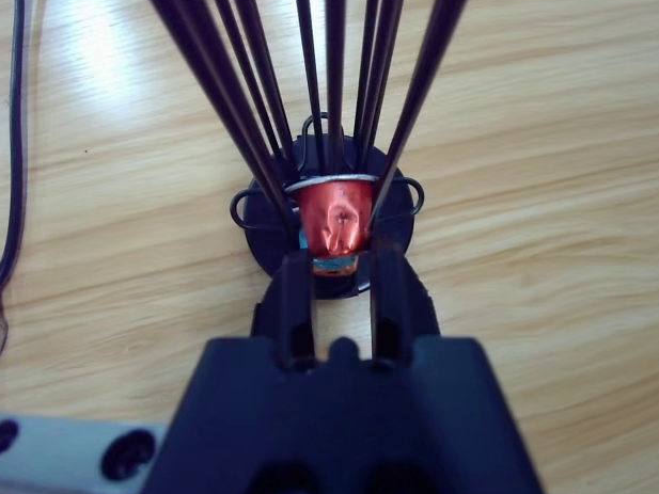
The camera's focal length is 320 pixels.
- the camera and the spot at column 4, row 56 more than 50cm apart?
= Nope.
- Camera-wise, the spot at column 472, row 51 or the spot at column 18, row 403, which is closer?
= spot at column 18, row 403
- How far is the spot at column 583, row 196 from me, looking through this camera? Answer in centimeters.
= 21.6
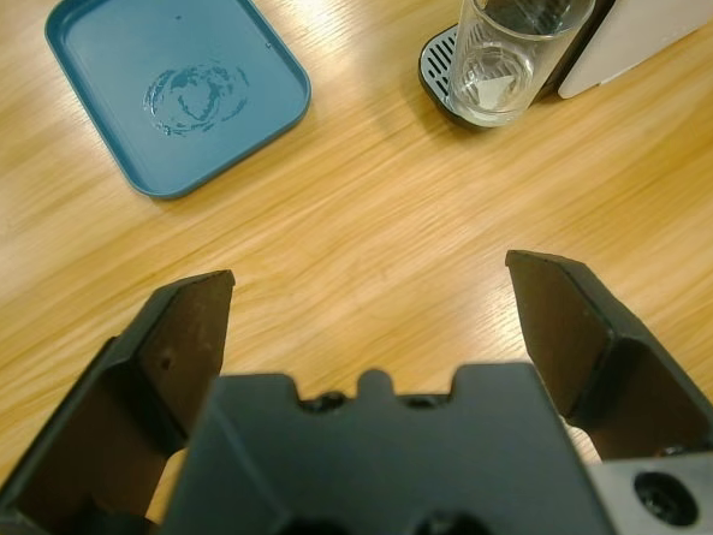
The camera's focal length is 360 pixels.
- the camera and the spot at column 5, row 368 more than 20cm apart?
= Yep.
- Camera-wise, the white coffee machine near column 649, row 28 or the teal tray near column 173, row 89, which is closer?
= white coffee machine
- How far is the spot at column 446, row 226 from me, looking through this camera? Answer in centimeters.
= 28.8
